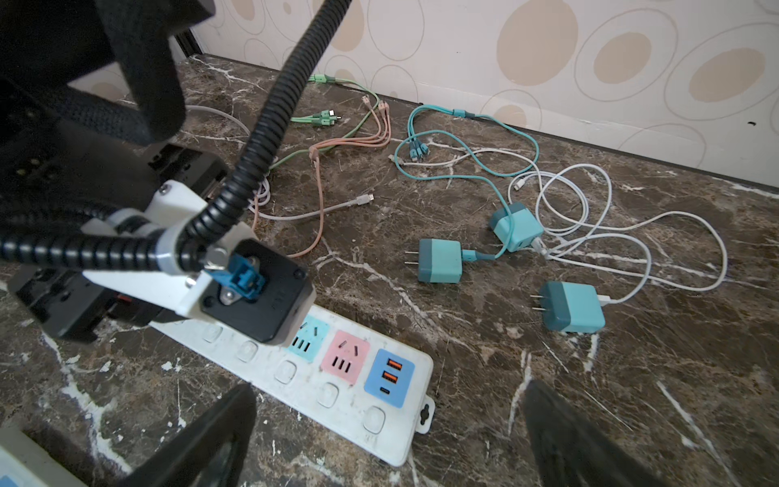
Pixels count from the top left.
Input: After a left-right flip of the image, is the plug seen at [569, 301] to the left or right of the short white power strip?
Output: Left.
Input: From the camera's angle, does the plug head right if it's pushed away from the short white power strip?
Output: Yes.
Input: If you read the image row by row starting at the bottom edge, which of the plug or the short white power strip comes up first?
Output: The short white power strip.
